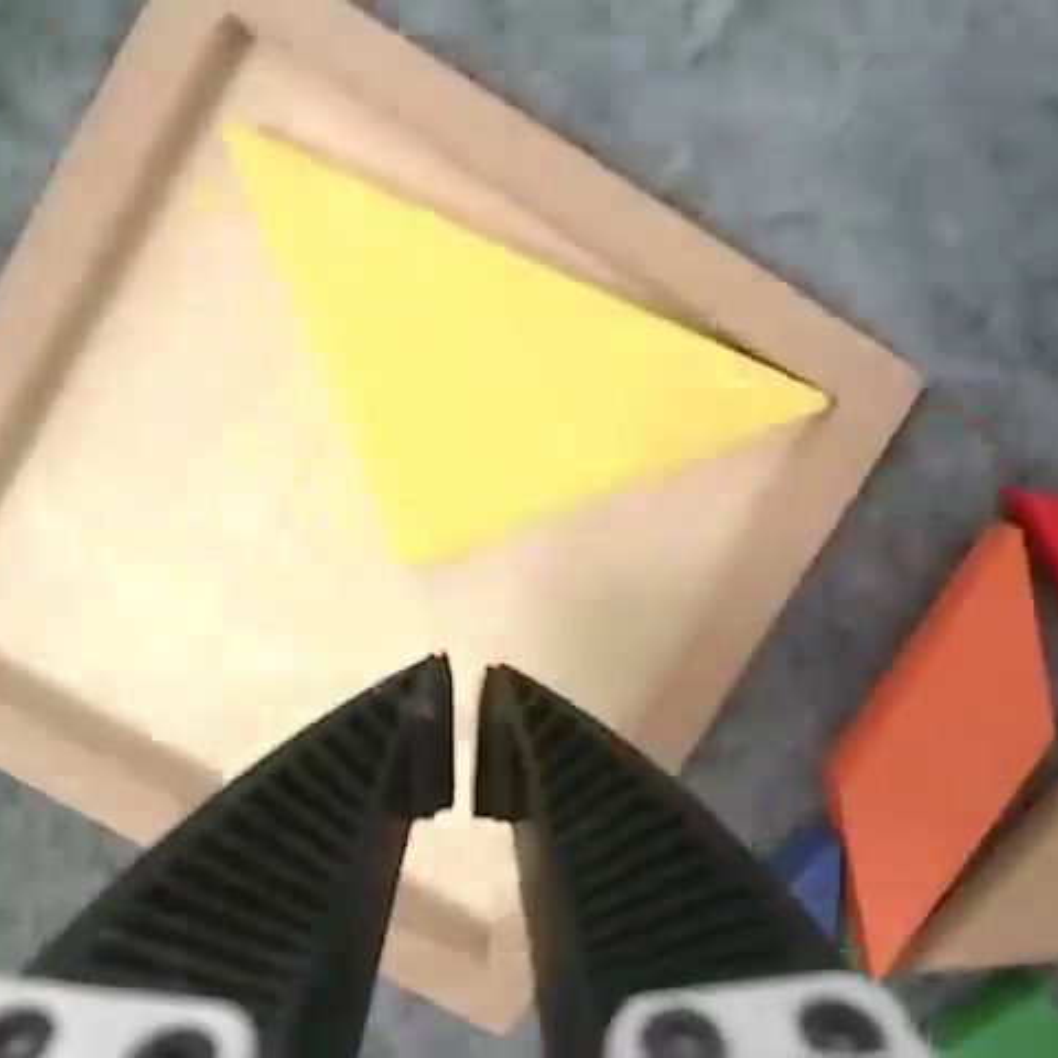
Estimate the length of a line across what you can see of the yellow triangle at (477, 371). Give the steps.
Physical span ≈ 4.9 cm
Opposite edges: (396, 550), (529, 259)
Span in the image = √((529 − 396)² + (550 − 259)²) = 320 px
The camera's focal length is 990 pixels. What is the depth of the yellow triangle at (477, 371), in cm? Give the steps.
Depth = focal length × physical span ÷ span in the image = 990 × 4.9 ÷ 320 = 15.2 cm
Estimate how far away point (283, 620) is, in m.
0.158
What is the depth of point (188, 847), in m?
0.093
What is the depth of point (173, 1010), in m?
0.072
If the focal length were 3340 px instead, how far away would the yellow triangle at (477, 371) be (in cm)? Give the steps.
Depth = focal length × physical span ÷ span in the image = 3340 × 4.9 ÷ 320 = 51.1 cm
